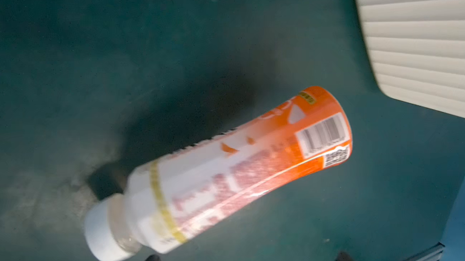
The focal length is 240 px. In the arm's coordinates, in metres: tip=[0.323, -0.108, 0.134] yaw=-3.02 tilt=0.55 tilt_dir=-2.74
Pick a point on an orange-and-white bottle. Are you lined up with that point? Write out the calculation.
Orange-and-white bottle: at (193, 187)
Going straight down, the gripper lands at: (191, 167)
Offset right in the image ≈ -0.002 m
Offset up in the image ≈ -0.010 m
Image right, in the arm's axes = (cos(yaw), sin(yaw)) = (cos(-3.02), sin(-3.02)) = (-0.993, -0.121)
Image up, in the arm's axes = (-sin(yaw), cos(yaw)) = (0.121, -0.993)
Move = offset right · image right + offset up · image up = -0.002 · (-0.993, -0.121) + (-0.010) · (0.121, -0.993) = (0.001, 0.010) m
New position = tip + move = (0.323, -0.108) + (0.001, 0.010) = (0.324, -0.098) m
Distance to move = √(0.001² + 0.010²) = 0.010 m
Lined up (within 0.02 m)? 0.010 < 0.02, so yes
